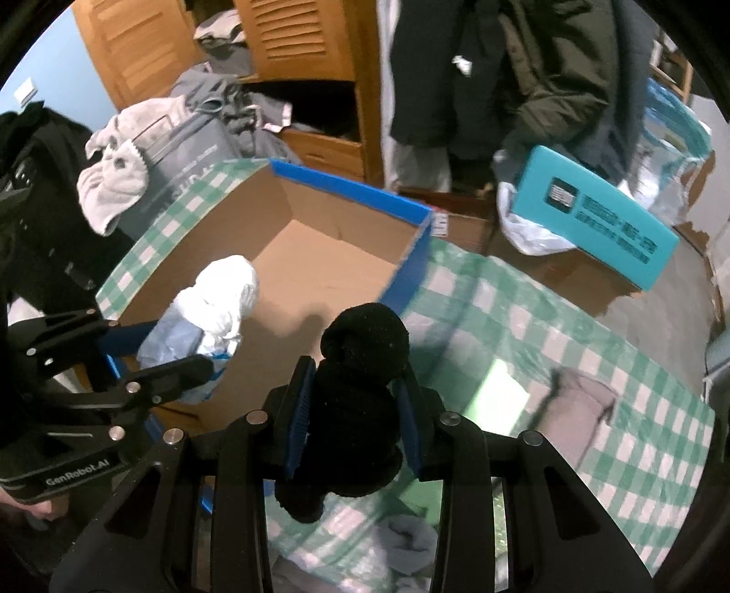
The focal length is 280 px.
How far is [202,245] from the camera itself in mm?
299

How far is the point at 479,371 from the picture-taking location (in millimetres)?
263

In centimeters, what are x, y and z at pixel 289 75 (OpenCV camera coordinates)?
(-18.7, -64.1, 62.1)

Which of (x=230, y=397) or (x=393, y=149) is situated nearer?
(x=230, y=397)

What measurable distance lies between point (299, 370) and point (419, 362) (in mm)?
192

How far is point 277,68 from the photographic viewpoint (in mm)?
616

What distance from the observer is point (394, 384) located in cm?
10.5

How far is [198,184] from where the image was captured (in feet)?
1.639

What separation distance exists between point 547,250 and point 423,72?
39.2 cm

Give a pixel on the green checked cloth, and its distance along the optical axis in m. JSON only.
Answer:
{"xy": [570, 329], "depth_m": 0.263}

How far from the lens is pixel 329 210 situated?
1.104 ft

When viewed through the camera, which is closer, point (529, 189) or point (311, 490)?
point (311, 490)

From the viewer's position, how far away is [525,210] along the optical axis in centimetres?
40.7

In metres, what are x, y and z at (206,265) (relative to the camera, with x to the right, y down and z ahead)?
(-0.183, -0.037, 0.315)

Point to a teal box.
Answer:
(594, 215)

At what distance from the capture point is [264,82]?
781 millimetres

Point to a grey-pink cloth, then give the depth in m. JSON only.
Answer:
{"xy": [580, 410], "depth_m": 0.188}

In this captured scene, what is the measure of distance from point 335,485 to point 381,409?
0.036 meters

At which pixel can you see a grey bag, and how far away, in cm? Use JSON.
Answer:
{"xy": [182, 154], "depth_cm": 47.8}

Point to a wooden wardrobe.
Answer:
(296,40)

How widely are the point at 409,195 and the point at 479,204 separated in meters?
0.204
